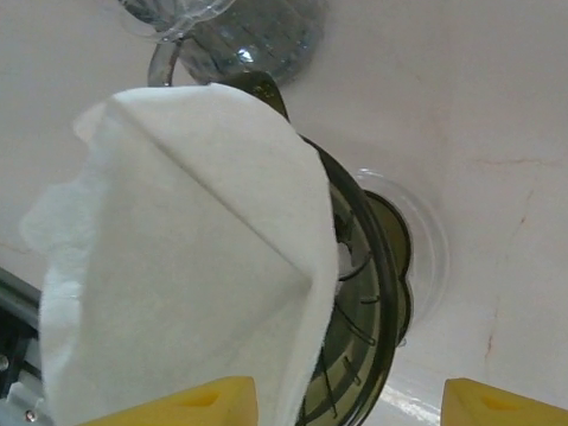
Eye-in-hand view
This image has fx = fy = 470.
**Would someone who claims the dripper at column 375, row 306 lies left of the image centre be mistaken?**
Yes.

**Looking from the camera, should the label 'the dripper at column 375, row 306 is on the right of the filter at column 180, row 283' be rejected?**
No.

**Would an arrow drawn from the gripper pointing toward the filter at column 180, row 283 aim to the left or right?**
Left.

